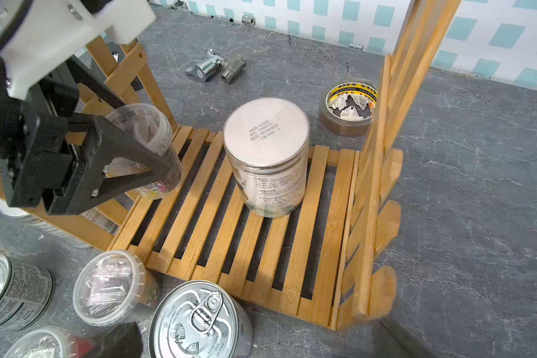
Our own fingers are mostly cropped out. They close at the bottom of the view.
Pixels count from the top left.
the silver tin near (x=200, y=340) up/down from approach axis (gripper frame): Down 10 cm
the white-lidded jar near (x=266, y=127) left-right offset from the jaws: Right 1 cm
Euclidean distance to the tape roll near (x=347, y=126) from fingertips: 34 cm
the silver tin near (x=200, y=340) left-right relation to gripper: Left
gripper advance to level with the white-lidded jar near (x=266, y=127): 19 cm
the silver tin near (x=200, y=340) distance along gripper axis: 7 cm
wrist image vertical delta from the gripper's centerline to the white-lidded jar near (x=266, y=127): Up 4 cm
